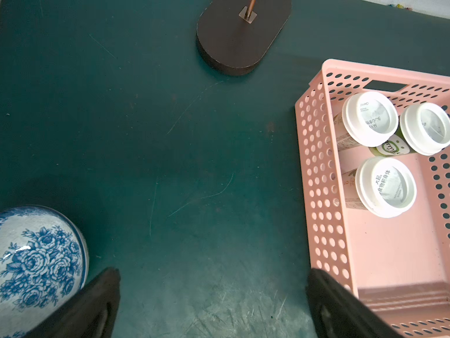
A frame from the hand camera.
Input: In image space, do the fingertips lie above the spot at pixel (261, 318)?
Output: Yes
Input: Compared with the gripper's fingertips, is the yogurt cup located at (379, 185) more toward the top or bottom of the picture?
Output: Top
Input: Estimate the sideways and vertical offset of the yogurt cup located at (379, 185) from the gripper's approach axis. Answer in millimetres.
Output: 208 millimetres to the right; 40 millimetres down
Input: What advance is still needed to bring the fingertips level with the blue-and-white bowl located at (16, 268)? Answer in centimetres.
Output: About 8.0 centimetres
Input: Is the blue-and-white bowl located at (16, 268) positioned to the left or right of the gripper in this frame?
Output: Left
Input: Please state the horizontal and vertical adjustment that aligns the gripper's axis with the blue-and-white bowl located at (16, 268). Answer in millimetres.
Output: 213 millimetres to the left; 95 millimetres down
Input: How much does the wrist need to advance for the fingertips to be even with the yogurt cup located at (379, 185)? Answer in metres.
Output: About 0.149 metres
